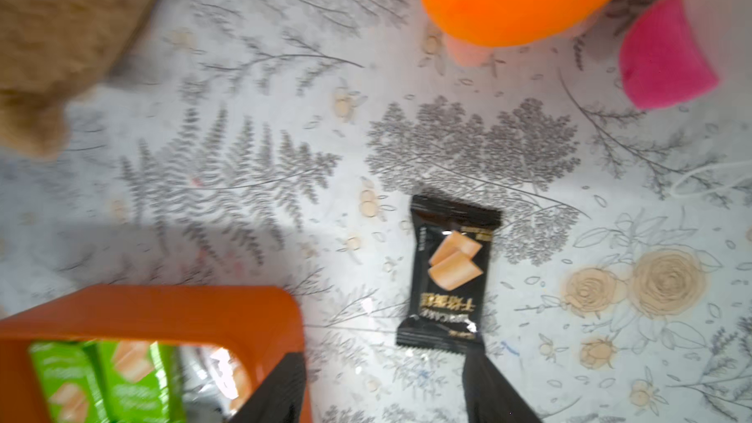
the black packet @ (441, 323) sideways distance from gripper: 1.3 inches right
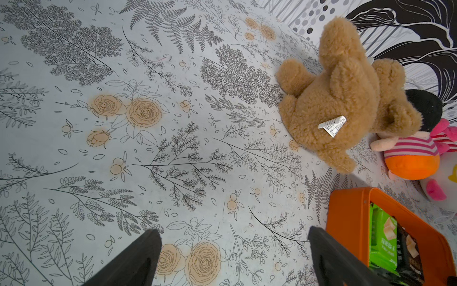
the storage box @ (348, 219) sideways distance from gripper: 6.6 inches right
